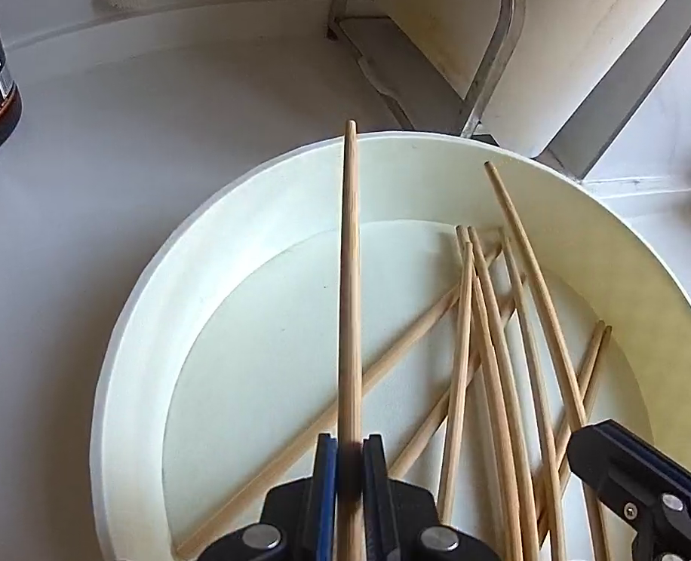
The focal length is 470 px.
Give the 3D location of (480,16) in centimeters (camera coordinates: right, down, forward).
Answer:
(7.5, -15.1, 22.3)

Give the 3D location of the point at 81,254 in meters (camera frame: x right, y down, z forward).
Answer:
(-0.156, -0.019, 0.243)

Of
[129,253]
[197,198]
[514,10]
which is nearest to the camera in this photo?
[514,10]

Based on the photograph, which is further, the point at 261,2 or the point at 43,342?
the point at 261,2

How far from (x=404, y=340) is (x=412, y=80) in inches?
8.99

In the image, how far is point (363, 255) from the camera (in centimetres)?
24.3

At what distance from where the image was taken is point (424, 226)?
0.855 feet

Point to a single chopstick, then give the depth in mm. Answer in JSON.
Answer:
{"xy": [350, 280], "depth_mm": 150}

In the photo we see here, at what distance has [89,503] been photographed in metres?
0.175

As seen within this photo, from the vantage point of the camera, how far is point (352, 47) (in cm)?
36.9

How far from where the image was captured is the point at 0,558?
5.80 inches

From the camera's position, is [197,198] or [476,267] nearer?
[476,267]

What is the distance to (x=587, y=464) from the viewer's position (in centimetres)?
12.8

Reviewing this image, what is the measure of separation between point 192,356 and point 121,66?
29.4cm

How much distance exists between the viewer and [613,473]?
11.6 cm

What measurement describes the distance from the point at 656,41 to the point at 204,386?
0.311 meters

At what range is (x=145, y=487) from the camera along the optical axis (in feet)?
0.478
